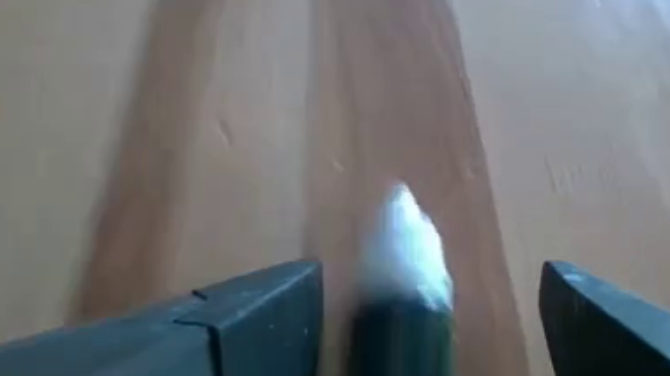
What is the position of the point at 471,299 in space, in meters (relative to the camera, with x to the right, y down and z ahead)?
(0.029, 0.024, 0.120)

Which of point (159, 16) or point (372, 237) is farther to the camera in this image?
point (159, 16)

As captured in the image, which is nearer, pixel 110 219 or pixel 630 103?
pixel 110 219

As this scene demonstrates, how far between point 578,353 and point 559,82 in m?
0.099

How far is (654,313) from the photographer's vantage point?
3.03 inches

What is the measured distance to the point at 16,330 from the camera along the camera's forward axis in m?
0.113

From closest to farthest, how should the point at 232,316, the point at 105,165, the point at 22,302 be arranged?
the point at 232,316, the point at 22,302, the point at 105,165

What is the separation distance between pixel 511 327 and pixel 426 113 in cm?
6.1

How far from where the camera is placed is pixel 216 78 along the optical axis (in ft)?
0.510

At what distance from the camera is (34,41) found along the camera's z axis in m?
0.160

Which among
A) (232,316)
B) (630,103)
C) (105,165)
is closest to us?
(232,316)

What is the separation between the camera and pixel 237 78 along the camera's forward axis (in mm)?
156

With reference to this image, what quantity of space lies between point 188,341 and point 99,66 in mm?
115

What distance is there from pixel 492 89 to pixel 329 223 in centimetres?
6.5

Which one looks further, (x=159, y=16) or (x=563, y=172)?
(x=159, y=16)

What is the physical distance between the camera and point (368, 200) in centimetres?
13.4

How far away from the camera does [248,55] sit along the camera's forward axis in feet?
0.529

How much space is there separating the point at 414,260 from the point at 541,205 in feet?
0.121

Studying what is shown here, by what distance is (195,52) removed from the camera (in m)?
0.161

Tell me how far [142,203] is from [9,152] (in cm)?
3.5

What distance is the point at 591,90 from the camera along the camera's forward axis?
0.525 feet

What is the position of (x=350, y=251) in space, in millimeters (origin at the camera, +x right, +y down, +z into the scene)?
(4, 14, 126)

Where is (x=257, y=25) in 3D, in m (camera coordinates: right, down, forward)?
(-0.022, -0.048, 0.169)
